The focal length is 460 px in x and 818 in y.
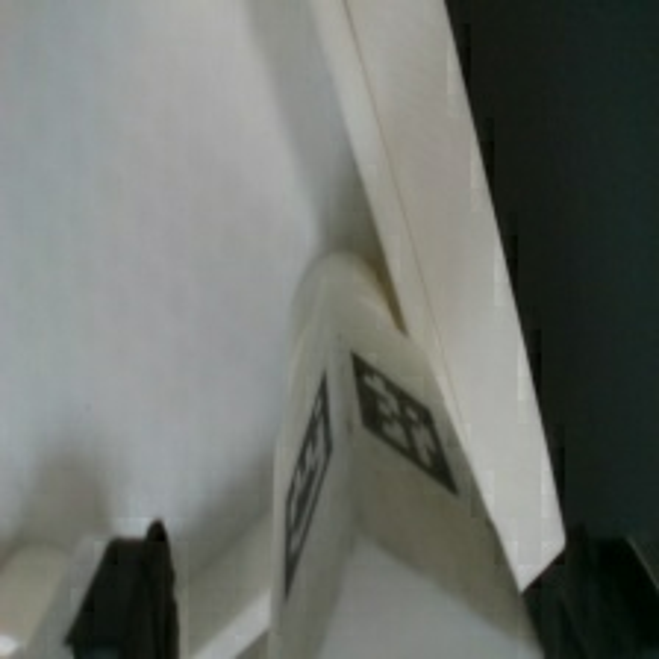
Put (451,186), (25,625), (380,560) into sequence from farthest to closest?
1. (25,625)
2. (451,186)
3. (380,560)

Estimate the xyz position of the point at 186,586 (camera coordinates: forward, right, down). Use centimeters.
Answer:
(16.3, -5.2, 5.2)

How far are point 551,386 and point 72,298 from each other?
16.0 centimetres

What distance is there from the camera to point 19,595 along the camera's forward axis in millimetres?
145

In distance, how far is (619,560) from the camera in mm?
75

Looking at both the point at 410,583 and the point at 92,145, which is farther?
the point at 92,145

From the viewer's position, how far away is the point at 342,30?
110 millimetres

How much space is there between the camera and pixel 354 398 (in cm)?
8.7

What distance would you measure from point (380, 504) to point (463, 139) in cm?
6.9

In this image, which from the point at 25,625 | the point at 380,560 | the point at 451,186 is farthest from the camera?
the point at 25,625

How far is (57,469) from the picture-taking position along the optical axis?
152 mm

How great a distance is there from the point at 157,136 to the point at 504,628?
11.7cm

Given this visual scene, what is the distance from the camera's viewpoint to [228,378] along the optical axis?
0.152 meters

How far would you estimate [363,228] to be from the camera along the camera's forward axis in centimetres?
14.7

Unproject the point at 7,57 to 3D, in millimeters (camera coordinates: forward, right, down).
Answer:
(128, -91, -42)

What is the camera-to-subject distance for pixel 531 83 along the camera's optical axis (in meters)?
0.144

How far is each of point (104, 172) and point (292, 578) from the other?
96 millimetres

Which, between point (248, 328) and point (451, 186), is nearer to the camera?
point (451, 186)

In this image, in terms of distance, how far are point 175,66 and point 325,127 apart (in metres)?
0.044

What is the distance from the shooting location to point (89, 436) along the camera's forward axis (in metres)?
0.151

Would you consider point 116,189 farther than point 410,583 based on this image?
Yes

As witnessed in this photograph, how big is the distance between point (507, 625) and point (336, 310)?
0.196ft

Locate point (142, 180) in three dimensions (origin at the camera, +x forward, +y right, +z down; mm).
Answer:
(138, -57, -24)
